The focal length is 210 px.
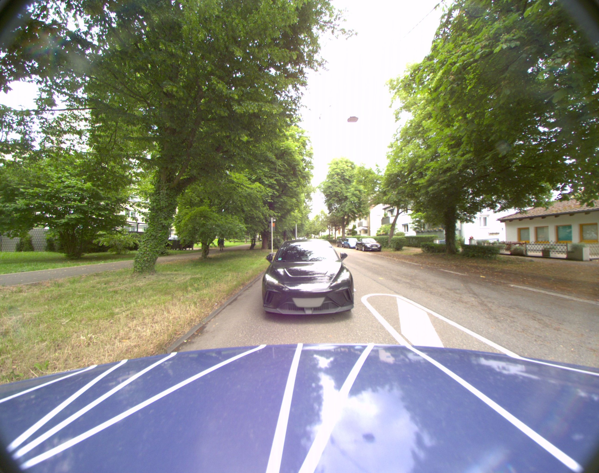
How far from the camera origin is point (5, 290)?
5821mm

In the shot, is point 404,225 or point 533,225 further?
point 404,225

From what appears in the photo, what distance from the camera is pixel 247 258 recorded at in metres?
15.2

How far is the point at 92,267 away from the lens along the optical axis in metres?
10.0

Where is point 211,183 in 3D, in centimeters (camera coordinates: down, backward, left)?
(-152, -584, 248)

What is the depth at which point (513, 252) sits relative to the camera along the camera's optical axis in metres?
14.0

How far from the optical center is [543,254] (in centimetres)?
1249

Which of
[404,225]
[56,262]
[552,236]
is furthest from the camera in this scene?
[404,225]

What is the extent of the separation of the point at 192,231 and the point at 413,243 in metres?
24.2

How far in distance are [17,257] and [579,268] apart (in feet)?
102

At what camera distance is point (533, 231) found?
1539 cm

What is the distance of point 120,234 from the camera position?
15.5 m

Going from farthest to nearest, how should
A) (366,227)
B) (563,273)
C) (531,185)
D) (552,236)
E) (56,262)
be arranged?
1. (366,227)
2. (552,236)
3. (56,262)
4. (531,185)
5. (563,273)

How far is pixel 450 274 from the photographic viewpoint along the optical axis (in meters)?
8.60

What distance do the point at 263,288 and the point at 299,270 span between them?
835mm

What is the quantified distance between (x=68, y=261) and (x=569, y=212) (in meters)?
30.9

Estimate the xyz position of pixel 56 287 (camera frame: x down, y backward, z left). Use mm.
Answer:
(1451, -6309, 7339)

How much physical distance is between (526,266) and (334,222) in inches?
1551

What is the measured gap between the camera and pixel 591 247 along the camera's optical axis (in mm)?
12368

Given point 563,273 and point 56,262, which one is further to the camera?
point 56,262

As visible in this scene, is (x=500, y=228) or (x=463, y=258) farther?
(x=500, y=228)

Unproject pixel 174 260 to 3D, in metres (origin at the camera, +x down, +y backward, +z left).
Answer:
(1.38, -13.31, 8.00)

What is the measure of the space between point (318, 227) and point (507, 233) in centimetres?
6071
